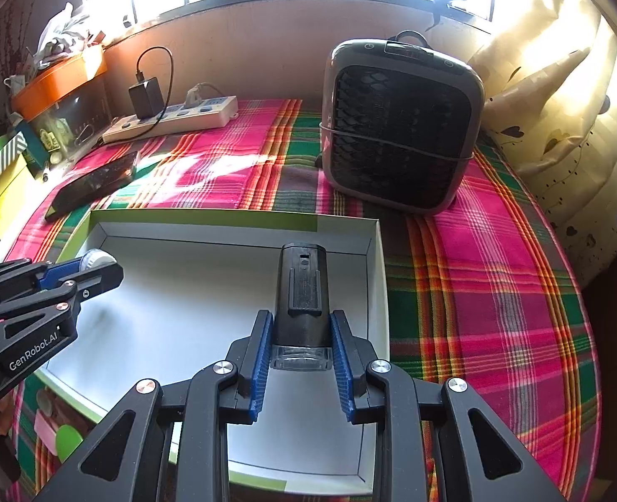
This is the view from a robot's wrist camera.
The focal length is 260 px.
- What distance is the black cylindrical gadget at pixel 302,299 from the camera at?
Options: 18 centimeters | 11 centimeters
- 11 centimeters
- At what distance from the camera does pixel 273,352 appear?
Options: 26 centimeters | 16 centimeters | 6 centimeters | 10 centimeters
- 10 centimeters
- Let me know the depth of the grey fan heater at pixel 400,127.
Options: 15 centimeters | 29 centimeters
- 15 centimeters
- i need the depth for pixel 119,75
Options: 22 centimeters | 37 centimeters | 13 centimeters
- 37 centimeters
- What's the depth to pixel 480,206?
Options: 83 centimeters | 43 centimeters | 22 centimeters
- 22 centimeters
- Tell me which of pixel 320,182 and pixel 258,278 is more distant from the lens.
Options: pixel 320,182 | pixel 258,278
- pixel 320,182
- Find the distance between pixel 184,68 and the camera.
Options: 69 centimeters | 38 centimeters
- 38 centimeters
